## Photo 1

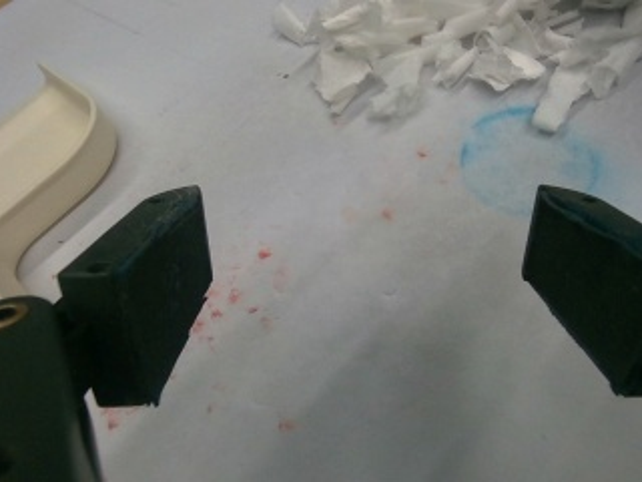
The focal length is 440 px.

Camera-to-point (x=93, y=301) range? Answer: Approx. 7 centimetres.
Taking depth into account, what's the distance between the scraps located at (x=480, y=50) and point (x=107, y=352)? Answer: Approx. 18 centimetres.
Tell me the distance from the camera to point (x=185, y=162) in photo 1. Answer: Approx. 19 centimetres.
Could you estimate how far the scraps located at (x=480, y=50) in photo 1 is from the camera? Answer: Approx. 18 centimetres.
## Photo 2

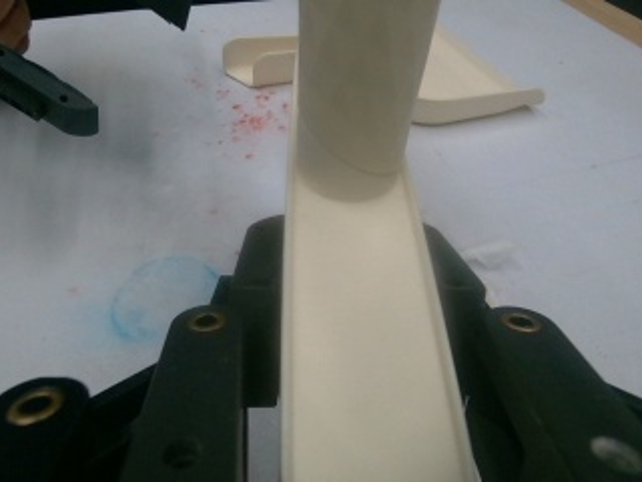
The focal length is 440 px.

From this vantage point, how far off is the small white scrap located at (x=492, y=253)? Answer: Approx. 20 centimetres.
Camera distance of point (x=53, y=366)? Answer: Approx. 15 centimetres.
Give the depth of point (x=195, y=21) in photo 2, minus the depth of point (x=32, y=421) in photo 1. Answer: 30 centimetres.
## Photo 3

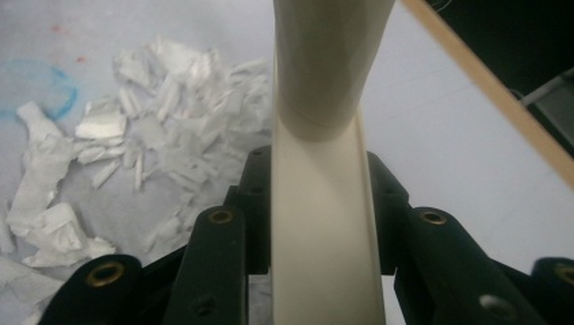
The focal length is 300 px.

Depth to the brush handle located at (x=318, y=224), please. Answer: Approx. 8 centimetres.
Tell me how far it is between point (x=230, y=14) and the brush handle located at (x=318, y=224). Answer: Approx. 23 centimetres.
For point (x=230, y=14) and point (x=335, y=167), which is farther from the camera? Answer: Point (x=230, y=14).
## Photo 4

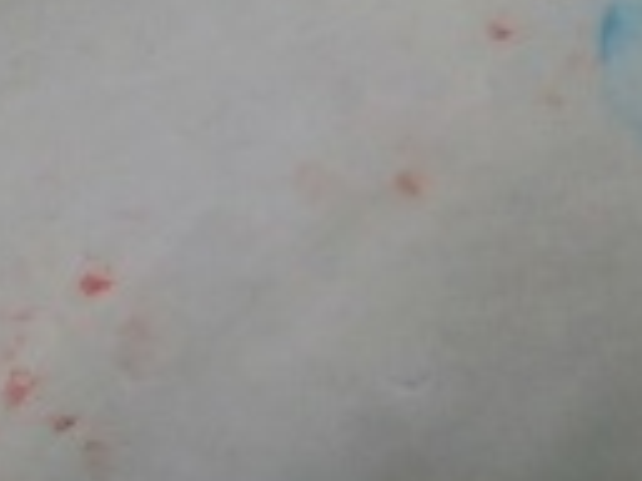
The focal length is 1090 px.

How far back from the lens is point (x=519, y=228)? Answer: Approx. 14 centimetres.
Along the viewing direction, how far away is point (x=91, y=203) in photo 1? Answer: Approx. 19 centimetres.
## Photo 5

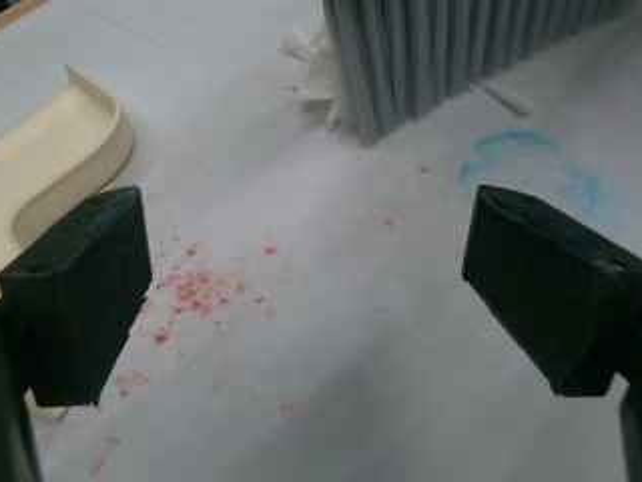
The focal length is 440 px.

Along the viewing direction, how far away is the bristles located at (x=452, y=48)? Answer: Approx. 19 centimetres.
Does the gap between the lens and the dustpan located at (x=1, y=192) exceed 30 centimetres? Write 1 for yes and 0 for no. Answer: 0
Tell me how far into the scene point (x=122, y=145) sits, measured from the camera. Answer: Approx. 20 centimetres.
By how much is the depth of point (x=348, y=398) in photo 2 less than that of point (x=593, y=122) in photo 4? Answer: 8 centimetres.
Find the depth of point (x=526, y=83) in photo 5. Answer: Approx. 20 centimetres.
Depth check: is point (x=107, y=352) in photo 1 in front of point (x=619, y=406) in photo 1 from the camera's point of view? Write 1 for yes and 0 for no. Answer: 1
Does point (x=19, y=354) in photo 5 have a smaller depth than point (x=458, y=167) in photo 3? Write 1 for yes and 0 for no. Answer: 1
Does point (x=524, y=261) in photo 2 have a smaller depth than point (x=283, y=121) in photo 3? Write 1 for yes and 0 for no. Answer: 0
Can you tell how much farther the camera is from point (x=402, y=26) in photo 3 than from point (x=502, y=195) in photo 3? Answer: Approx. 8 centimetres.
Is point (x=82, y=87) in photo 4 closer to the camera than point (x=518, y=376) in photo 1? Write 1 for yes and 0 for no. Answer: 0
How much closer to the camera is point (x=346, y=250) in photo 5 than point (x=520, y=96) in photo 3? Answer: 118 centimetres.
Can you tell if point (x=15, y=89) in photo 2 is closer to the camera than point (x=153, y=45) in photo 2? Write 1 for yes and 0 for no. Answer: 1
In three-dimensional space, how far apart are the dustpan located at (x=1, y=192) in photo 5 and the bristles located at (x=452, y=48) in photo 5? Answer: Approx. 23 centimetres.
